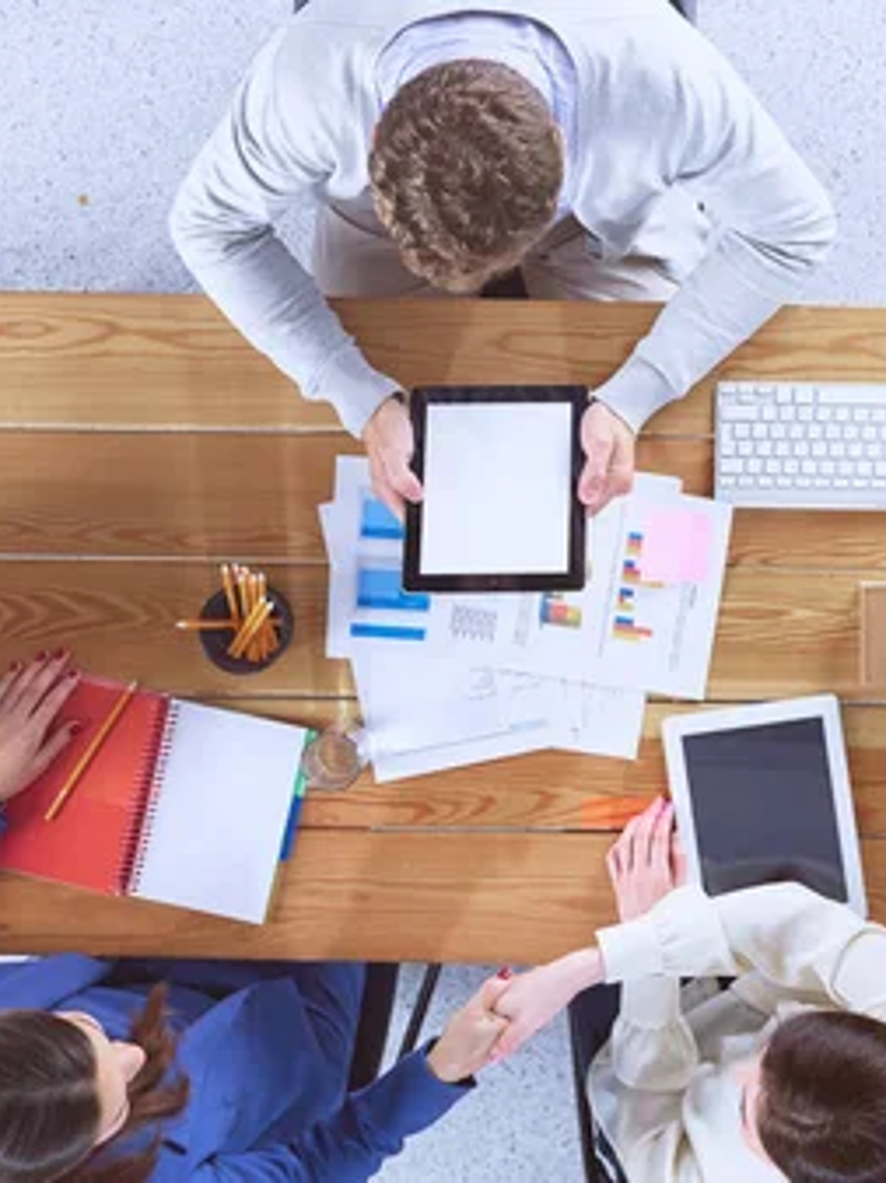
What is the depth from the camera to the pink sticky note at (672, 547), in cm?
163.3
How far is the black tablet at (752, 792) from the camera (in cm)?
163.3
